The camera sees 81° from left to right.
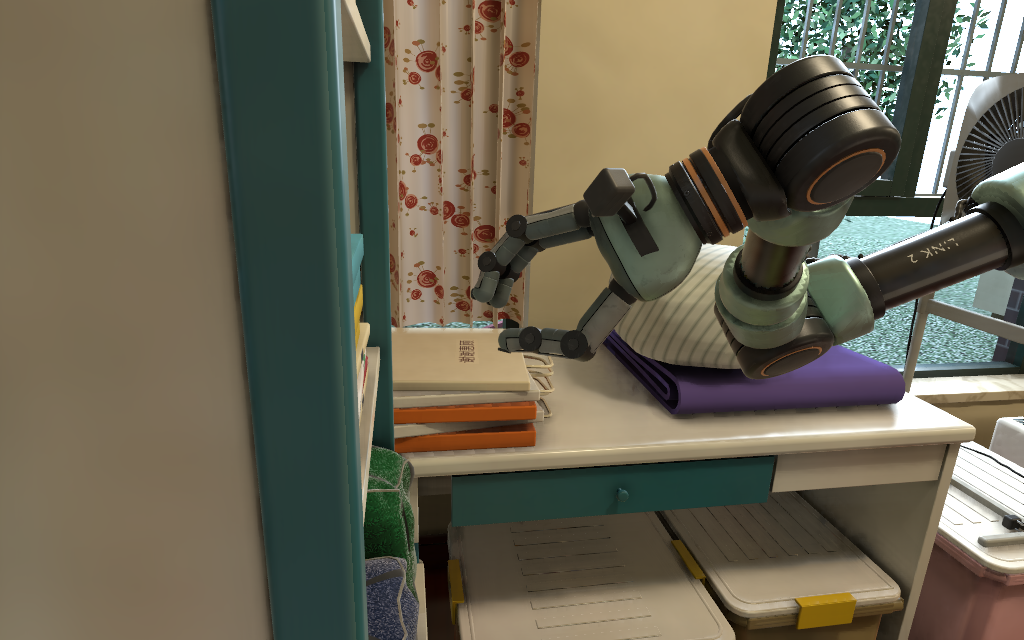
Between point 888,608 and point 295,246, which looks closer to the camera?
point 295,246

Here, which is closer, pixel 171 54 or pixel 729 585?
pixel 171 54

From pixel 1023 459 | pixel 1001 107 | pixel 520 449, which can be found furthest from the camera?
pixel 1023 459

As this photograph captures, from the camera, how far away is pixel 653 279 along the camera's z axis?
0.387 meters

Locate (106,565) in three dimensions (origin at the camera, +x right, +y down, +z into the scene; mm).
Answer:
(-146, 88, 216)

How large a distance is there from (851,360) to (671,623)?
2.063ft

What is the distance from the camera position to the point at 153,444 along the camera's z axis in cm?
20.7

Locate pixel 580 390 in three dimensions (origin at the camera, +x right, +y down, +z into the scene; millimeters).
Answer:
(138, 142, 1208)

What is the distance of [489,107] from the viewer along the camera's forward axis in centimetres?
136.9

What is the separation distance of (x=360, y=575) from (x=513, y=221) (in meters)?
0.274

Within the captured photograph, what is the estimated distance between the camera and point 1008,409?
201.3 cm

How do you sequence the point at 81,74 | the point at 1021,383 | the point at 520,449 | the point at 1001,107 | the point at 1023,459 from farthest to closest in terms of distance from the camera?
the point at 1021,383, the point at 1023,459, the point at 1001,107, the point at 520,449, the point at 81,74

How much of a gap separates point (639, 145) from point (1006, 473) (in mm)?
1259

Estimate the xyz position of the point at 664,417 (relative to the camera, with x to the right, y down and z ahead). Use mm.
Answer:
(279, 178, 1100)

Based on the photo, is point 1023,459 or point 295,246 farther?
point 1023,459

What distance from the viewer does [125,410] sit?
202 millimetres

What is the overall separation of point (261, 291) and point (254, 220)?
0.023 m

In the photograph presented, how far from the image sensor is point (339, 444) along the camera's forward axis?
21.2cm

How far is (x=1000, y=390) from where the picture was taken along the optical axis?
6.475 feet

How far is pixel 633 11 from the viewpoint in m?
1.447

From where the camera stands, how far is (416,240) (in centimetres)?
141.6

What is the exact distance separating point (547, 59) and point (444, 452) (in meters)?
0.989

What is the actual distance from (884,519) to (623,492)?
2.245 ft
